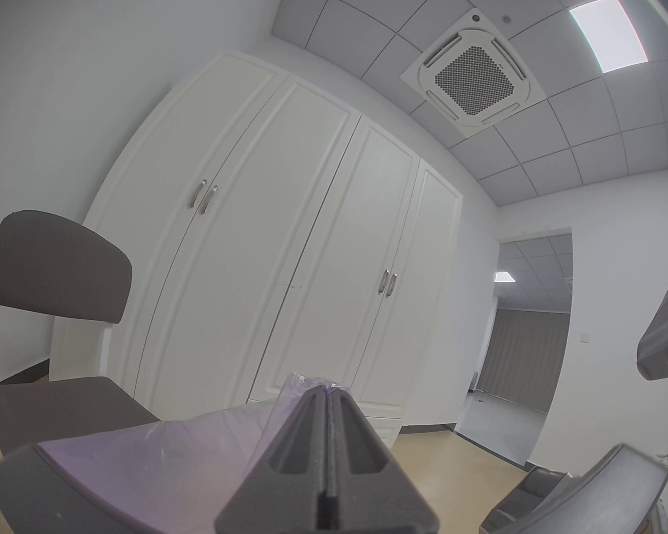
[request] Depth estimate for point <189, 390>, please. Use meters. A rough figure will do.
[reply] About 0.57m.
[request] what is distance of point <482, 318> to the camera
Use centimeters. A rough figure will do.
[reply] About 219cm.
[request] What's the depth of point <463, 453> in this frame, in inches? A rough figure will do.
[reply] About 54in.
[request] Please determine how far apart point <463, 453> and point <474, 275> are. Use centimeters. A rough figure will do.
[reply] About 181cm.
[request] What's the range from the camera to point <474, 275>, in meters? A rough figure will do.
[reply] About 2.13m.
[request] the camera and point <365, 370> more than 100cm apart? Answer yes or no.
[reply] No.
